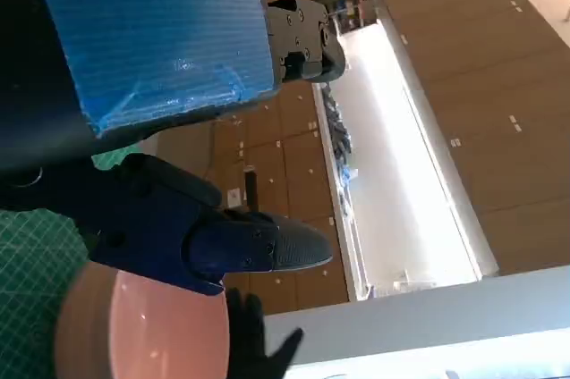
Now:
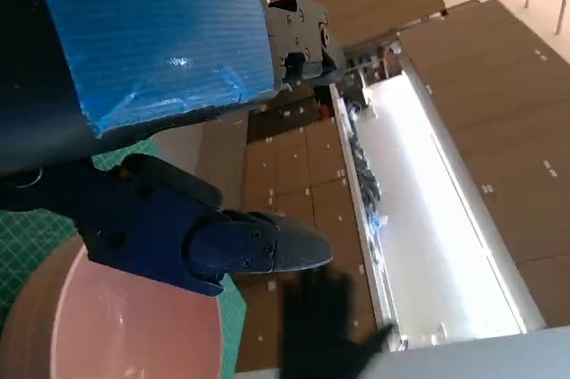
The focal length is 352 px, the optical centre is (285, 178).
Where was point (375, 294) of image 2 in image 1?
[344, 246]
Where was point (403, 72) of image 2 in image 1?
[378, 21]
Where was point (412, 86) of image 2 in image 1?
[387, 35]
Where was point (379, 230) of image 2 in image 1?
[349, 182]
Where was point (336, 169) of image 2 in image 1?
[307, 121]
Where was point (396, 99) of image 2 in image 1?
[370, 49]
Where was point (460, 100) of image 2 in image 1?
[434, 52]
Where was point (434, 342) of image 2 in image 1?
[397, 289]
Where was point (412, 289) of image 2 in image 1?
[379, 239]
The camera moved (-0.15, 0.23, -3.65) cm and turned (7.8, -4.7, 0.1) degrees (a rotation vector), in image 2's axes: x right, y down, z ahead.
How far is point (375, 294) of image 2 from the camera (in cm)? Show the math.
In image 1: (344, 246)
Lens distortion: small
Corrected for the turn = (344, 246) rotated by (-7.8, 4.7, -0.1) degrees = (377, 299)
Shift in y = 299 − 294 = 5 px, too small to triangulate
Depth ≈ 185.7 cm
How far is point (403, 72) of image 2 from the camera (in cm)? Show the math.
In image 1: (378, 21)
Lens distortion: small
Corrected for the turn = (378, 21) rotated by (-7.8, 4.7, -0.1) degrees = (404, 72)
Shift in x = 404 − 403 = 1 px, too small to triangulate
Depth ≈ 314.0 cm
